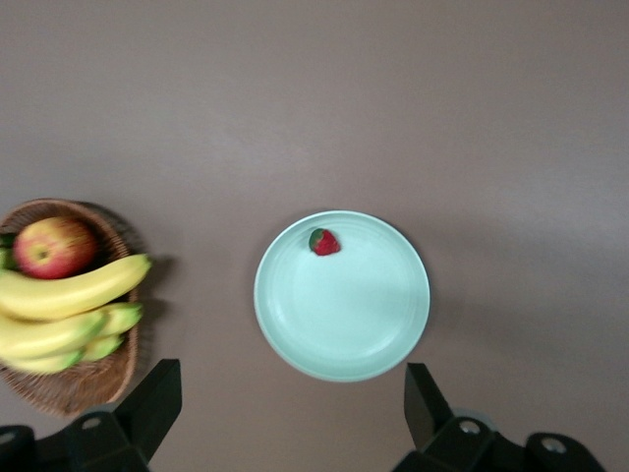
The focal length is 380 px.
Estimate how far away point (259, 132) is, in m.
0.442
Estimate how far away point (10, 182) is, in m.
0.489
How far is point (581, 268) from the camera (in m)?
0.418
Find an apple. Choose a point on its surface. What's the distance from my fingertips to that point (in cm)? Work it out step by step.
Where the fingertips would meet: pixel (293, 384), depth ≈ 16.4 cm
Apple: pixel (51, 247), depth ≈ 41.5 cm
Forward = object depth − fingertip depth = 41.5 − 16.4 = 25.1 cm
Right of the fingertips ≈ -28.2 cm
Down from the fingertips ≈ -5.5 cm
Straight-line distance = √(forward² + right² + down²) = √(25.1² + (-28.2)² + (-5.5)²) = 38.2 cm
